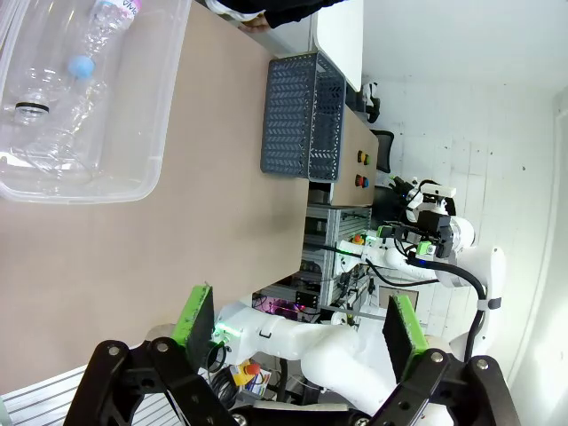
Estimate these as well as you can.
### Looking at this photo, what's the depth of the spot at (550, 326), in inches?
76.8 inches

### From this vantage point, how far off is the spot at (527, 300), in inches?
90.3 inches

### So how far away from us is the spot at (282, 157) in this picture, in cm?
72.0 centimeters

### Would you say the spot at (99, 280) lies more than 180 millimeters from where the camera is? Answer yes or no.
Yes

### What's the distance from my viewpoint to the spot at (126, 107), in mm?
368 millimeters

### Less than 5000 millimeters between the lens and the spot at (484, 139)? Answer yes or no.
Yes

